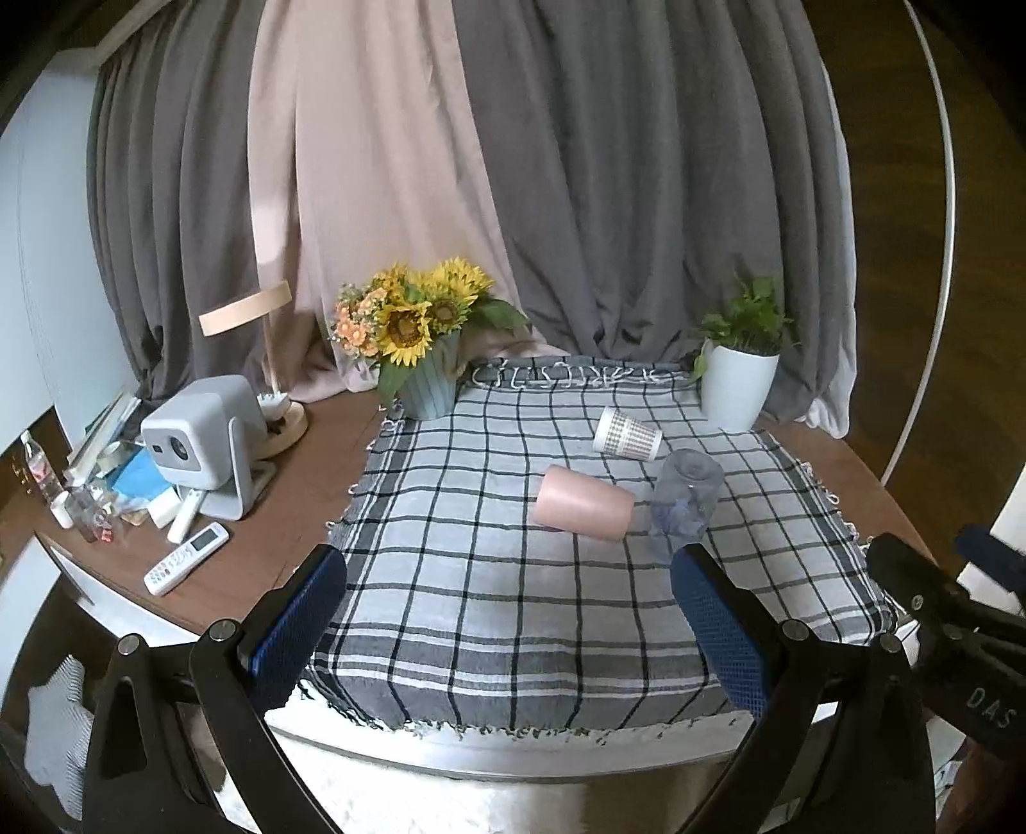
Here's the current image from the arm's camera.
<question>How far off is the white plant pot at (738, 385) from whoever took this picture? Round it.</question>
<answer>0.57 m</answer>
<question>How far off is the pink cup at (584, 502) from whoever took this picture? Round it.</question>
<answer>0.43 m</answer>
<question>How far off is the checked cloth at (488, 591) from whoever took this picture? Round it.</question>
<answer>0.40 m</answer>
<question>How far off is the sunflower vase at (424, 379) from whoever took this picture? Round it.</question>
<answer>0.65 m</answer>
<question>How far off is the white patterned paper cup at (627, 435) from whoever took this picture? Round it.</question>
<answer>0.55 m</answer>
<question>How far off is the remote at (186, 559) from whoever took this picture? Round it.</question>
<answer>0.39 m</answer>
